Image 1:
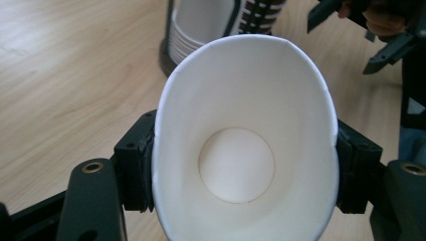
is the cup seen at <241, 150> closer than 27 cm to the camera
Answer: Yes
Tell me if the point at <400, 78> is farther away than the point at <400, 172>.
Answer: Yes
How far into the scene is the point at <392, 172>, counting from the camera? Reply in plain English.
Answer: 6.2 cm or so.
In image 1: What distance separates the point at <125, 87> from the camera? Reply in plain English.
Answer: Depth: 24.2 cm.
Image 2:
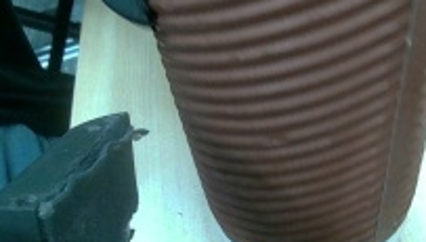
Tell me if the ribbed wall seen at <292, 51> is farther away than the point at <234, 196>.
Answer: No
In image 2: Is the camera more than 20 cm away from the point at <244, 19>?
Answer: No
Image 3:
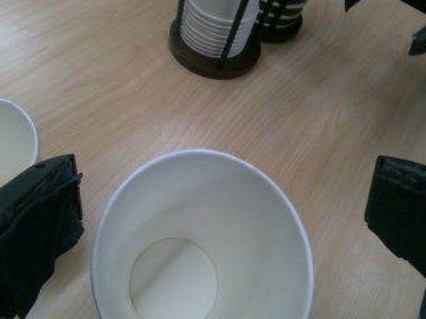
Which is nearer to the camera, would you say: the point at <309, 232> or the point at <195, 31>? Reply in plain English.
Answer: The point at <309, 232>, by the look of it.
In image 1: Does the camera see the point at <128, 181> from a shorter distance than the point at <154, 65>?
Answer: Yes
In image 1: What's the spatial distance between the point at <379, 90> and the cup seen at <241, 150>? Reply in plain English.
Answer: My estimate is 34.6 cm.
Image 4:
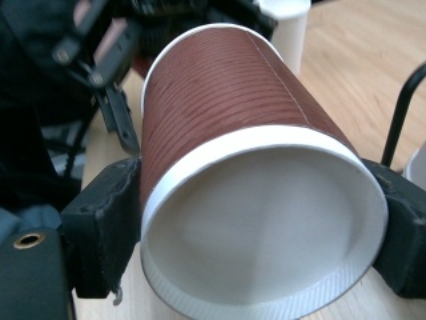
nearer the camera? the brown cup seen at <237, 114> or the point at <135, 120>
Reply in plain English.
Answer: The brown cup seen at <237, 114> sits closer.
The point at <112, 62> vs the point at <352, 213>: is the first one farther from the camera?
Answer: Yes
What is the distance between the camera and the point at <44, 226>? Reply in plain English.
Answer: I'd say 30.5 cm.
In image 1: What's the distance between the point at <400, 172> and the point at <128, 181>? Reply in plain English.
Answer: That's roughly 8.2 cm.
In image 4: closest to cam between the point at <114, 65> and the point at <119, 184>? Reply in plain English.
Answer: The point at <119, 184> is closer to the camera.
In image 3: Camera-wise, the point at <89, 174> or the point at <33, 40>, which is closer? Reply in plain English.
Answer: I'd say the point at <89, 174>.
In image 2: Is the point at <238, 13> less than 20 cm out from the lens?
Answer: Yes
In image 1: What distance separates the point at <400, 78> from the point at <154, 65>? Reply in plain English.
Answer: Close to 43.9 cm.
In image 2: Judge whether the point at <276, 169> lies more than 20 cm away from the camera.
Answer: No
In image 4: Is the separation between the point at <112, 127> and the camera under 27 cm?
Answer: Yes
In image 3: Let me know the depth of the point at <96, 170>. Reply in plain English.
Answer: Somewhere near 23.0 cm.
